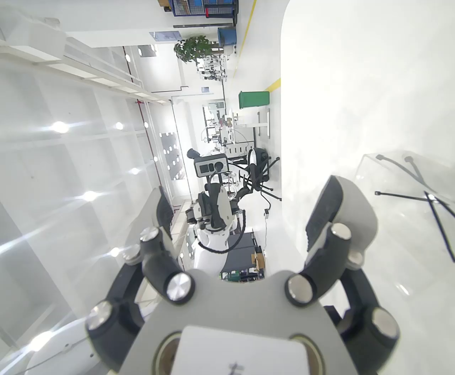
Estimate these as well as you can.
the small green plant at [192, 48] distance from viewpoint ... 441.2 centimetres
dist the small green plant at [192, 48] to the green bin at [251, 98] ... 345.0 centimetres
